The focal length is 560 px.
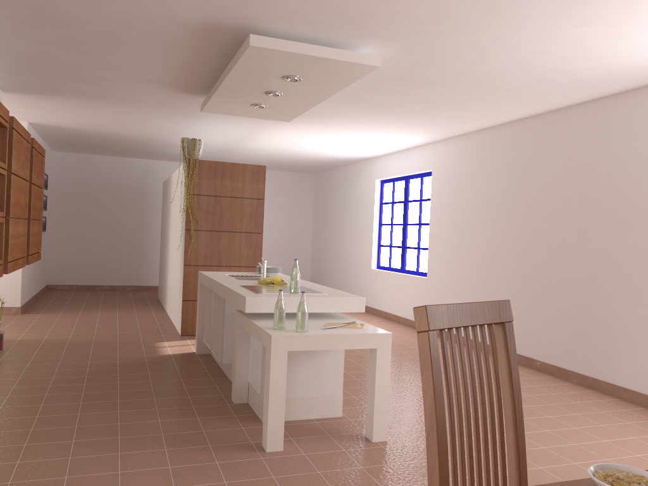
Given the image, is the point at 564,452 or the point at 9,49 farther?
the point at 9,49

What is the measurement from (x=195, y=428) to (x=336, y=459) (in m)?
0.93

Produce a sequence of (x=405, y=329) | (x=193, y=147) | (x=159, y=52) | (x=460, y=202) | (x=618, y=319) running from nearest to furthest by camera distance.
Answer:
(x=159, y=52)
(x=618, y=319)
(x=193, y=147)
(x=460, y=202)
(x=405, y=329)

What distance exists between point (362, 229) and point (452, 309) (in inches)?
320

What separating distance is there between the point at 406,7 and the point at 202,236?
3.93 metres

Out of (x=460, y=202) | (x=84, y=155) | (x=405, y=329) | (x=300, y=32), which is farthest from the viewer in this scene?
(x=84, y=155)

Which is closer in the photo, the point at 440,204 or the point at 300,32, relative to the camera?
the point at 300,32

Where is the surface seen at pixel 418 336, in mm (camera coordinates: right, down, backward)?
(207, 204, -1227)

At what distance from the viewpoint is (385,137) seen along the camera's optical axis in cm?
714

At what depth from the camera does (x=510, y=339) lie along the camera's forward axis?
140cm

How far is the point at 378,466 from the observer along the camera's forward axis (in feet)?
9.70

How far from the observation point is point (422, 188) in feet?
25.7

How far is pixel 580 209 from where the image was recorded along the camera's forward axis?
5002mm

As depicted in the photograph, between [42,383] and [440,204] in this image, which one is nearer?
[42,383]

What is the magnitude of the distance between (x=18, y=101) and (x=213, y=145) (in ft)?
9.78

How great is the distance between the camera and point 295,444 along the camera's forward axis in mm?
3215

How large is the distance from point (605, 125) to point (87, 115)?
5538 mm

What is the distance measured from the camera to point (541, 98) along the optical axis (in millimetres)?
4931

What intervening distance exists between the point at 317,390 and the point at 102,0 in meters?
2.70

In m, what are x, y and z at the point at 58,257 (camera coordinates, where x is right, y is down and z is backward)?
(-4.81, 0.26, -10.16)

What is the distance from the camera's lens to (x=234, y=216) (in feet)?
21.3

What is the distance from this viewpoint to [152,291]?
10.7m

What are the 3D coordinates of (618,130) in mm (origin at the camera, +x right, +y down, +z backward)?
(2444, -932, -4656)
